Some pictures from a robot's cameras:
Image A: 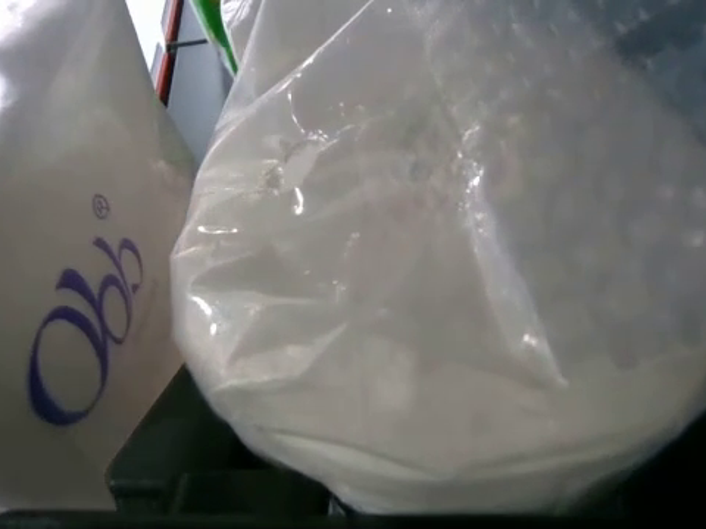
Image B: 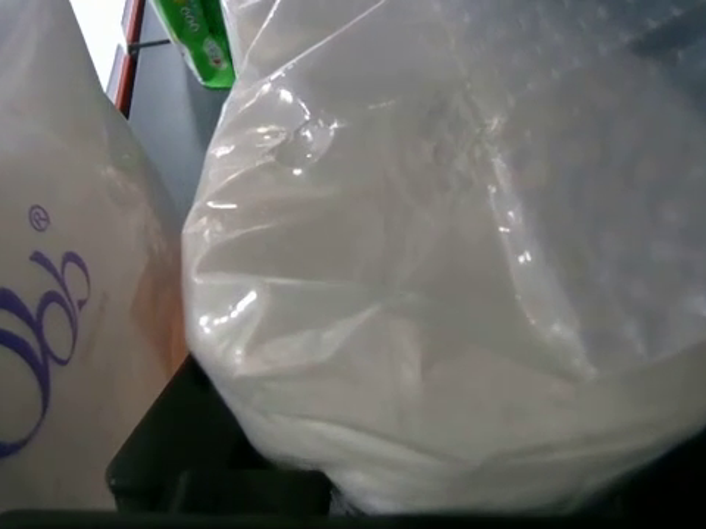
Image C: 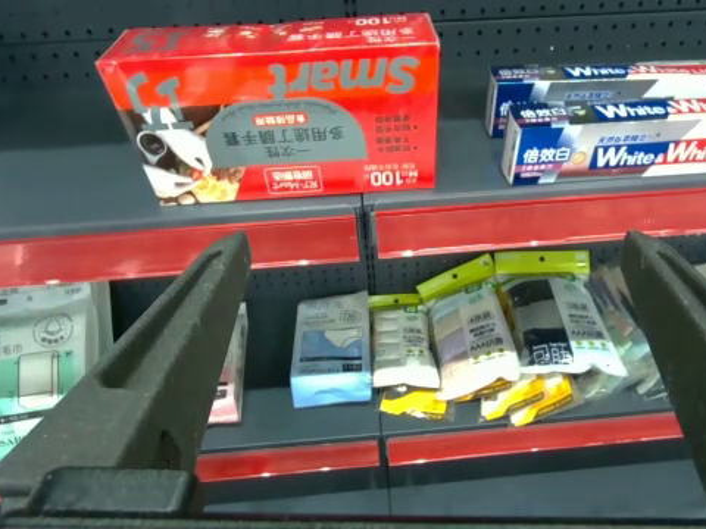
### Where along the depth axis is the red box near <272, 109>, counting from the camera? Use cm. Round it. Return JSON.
{"answer_cm": 36}

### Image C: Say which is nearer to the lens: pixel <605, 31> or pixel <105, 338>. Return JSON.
{"answer": "pixel <605, 31>"}

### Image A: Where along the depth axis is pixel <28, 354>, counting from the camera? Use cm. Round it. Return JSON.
{"answer_cm": 10}

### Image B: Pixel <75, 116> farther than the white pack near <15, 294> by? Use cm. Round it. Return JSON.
{"answer_cm": 3}

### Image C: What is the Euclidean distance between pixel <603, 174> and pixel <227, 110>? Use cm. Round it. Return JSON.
{"answer_cm": 32}

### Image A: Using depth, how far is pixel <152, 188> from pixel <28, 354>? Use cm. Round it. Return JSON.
{"answer_cm": 6}

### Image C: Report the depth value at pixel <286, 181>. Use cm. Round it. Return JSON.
{"answer_cm": 41}

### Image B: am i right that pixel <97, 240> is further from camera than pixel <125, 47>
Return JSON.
{"answer": false}

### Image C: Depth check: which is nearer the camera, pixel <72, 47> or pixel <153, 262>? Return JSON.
{"answer": "pixel <153, 262>"}

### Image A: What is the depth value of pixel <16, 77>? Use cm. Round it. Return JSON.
{"answer_cm": 11}

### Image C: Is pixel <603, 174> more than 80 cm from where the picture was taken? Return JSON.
{"answer": false}

